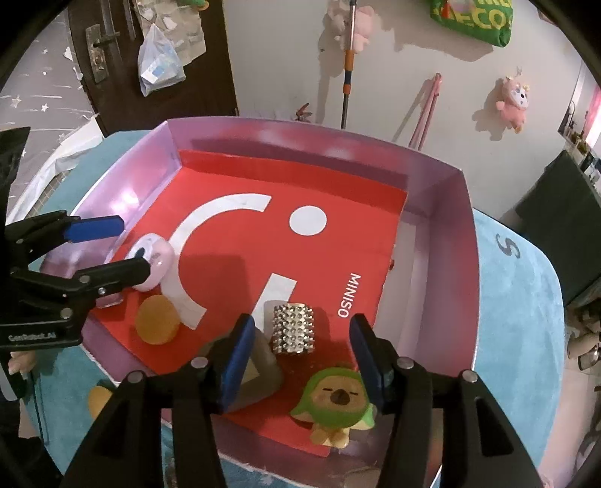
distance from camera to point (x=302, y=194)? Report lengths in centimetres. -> The camera is 21.0 cm from point (x=302, y=194).
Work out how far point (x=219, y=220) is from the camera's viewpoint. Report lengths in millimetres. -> About 203 mm.
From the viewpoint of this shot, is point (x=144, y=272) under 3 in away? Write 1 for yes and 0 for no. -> 0
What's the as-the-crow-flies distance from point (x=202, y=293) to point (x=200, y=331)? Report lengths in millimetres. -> I'd say 31 mm.
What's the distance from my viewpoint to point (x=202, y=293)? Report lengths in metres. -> About 0.168 m from the camera.
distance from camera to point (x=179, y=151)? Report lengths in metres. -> 0.225 m or so.
